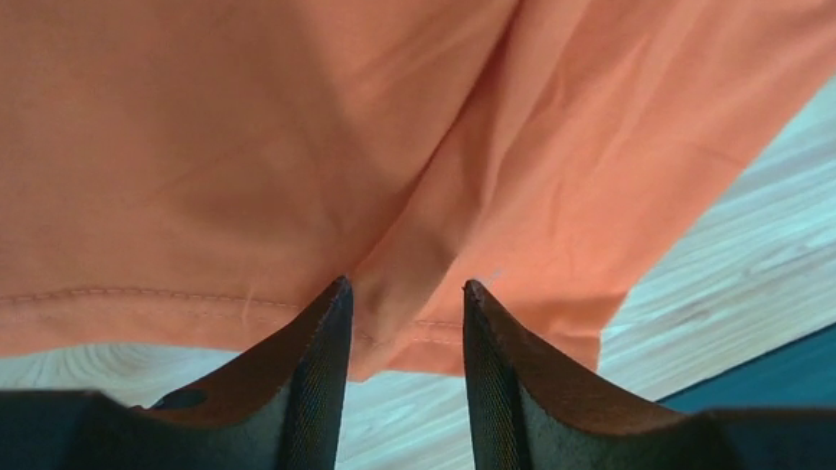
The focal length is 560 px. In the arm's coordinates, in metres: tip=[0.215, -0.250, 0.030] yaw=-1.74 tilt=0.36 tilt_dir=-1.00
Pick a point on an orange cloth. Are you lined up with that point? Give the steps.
Orange cloth: at (300, 85)
Where the gripper would land: (398, 277)
Gap right in the picture ~ -0.020 m
Gap up in the picture ~ 0.052 m
Picture right, in the arm's axes = (cos(yaw), sin(yaw)) = (cos(-1.74), sin(-1.74)) = (-0.168, -0.986)
Picture up, in the arm's axes = (-sin(yaw), cos(yaw)) = (0.986, -0.168)
Move = gap right * picture right + gap up * picture up = -0.020 * (-0.168, -0.986) + 0.052 * (0.986, -0.168) = (0.055, 0.011) m
New position = tip + move = (0.215, -0.250) + (0.055, 0.011) = (0.270, -0.239) m
Distance to move = sqrt(0.055**2 + 0.011**2) = 0.056 m
Lined up (within 0.02 m)? 0.056 >= 0.02, so no
